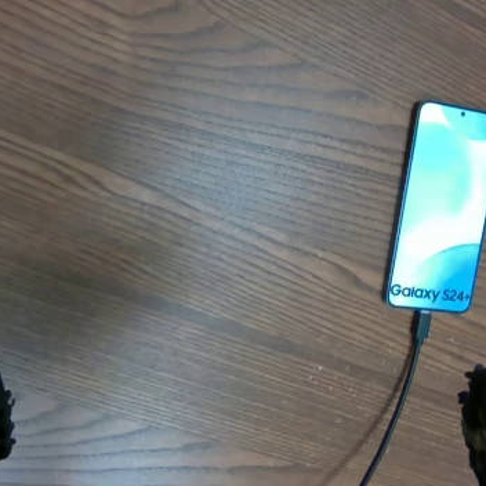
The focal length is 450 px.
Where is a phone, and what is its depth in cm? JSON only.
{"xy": [459, 131], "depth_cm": 33.7}
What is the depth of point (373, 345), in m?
0.35
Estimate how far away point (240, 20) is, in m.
0.30
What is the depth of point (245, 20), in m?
0.30
